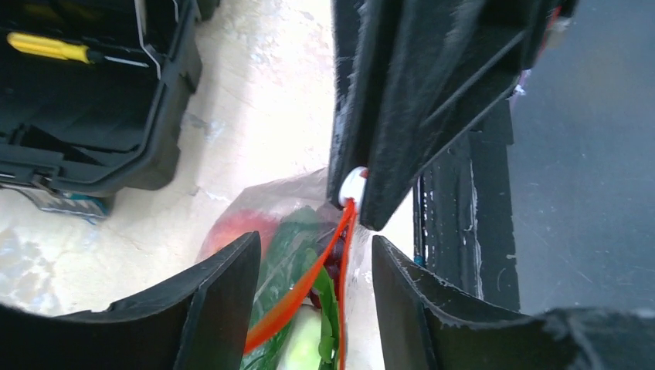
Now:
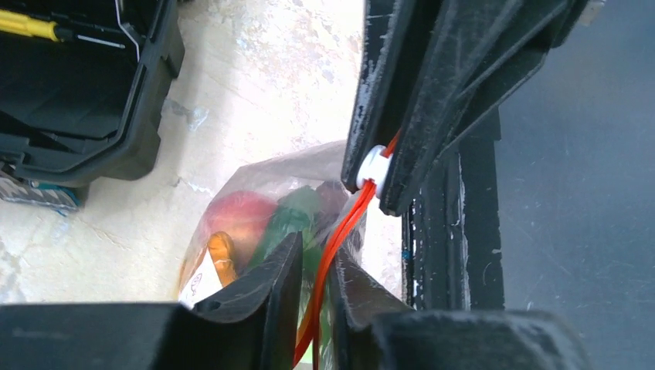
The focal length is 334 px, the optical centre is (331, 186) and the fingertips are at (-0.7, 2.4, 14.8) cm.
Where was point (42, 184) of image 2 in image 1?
[73, 195]
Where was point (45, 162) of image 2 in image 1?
[76, 174]
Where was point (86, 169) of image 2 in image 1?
[112, 181]
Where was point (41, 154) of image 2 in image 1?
[73, 167]
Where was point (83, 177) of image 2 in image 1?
[109, 188]
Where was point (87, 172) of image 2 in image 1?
[113, 183]
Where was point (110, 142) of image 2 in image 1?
[133, 155]
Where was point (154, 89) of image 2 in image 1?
[174, 104]
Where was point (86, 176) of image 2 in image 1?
[112, 187]
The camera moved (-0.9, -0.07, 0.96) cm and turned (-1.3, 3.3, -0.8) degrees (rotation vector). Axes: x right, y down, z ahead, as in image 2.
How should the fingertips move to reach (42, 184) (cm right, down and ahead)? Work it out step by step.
Match in image 1: (73, 195)
Lens distortion: small
Without the rotation = (73, 195) rotated by (1.3, -3.3, 0.8) degrees = (41, 184)
Shift in x = 41 − 42 = -1 px, too small to triangulate
Depth by eye ≈ 26.9 cm
Right of the camera ≈ -23.7 cm
Down from the camera ≈ -0.2 cm
Offset = (right, down, depth) − fingertips = (-23.7, -0.2, 26.9) − (-0.7, 2.4, 14.8) = (-23.0, -2.6, 12.1) cm
Is that point where the fingertips would close? no
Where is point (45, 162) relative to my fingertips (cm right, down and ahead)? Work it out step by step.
Match in image 1: (76, 174)
Lens distortion: small
Without the rotation = (76, 174) rotated by (1.3, -3.3, 0.8) degrees = (44, 162)
Shift in x = 44 − 45 = -1 px, too small to triangulate
Depth by eye ≈ 24.2 cm
Right of the camera ≈ -21.1 cm
Down from the camera ≈ -1.8 cm
Offset = (right, down, depth) − fingertips = (-21.1, -1.8, 24.2) − (-0.7, 2.4, 14.8) = (-20.4, -4.2, 9.4) cm
Is that point where the fingertips would close? no
